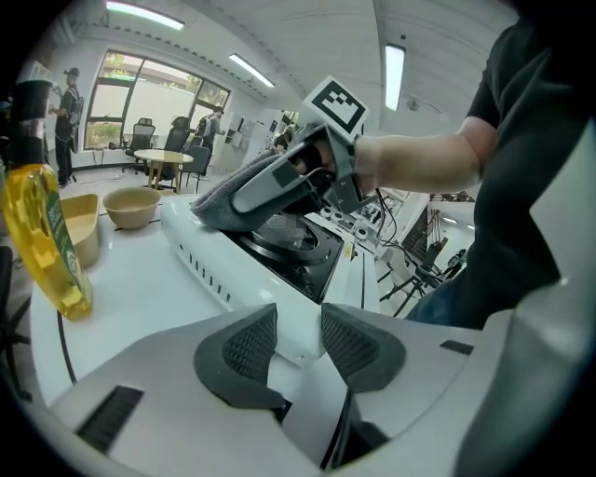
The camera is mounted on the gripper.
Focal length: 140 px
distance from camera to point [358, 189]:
19.1 cm
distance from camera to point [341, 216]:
365.2 cm
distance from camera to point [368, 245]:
344.3 cm
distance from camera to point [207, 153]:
182.2 cm
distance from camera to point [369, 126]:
304.1 cm
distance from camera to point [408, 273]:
134.1 cm
